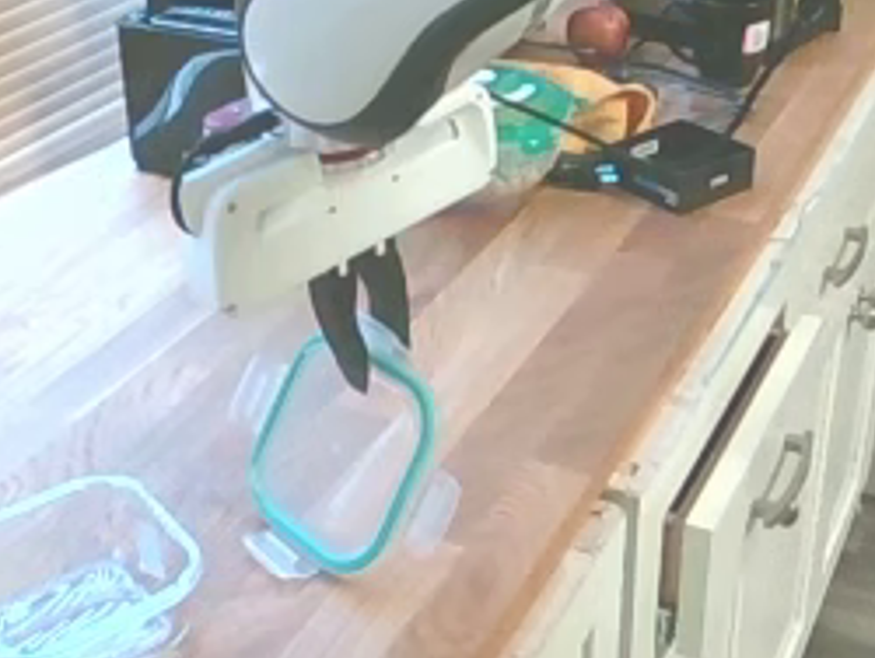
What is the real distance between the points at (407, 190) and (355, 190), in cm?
3.8
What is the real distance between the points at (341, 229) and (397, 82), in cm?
21.2
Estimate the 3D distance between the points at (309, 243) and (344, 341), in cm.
8.5
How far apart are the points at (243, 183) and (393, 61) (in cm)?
17.6
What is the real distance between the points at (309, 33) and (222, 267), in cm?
19.1
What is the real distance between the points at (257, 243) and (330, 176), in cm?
5.5
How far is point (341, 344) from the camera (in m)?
0.800
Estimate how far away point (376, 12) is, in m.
0.527
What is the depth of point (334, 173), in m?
0.729
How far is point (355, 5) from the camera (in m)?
0.529
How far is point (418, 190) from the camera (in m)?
0.768
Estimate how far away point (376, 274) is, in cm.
78.1
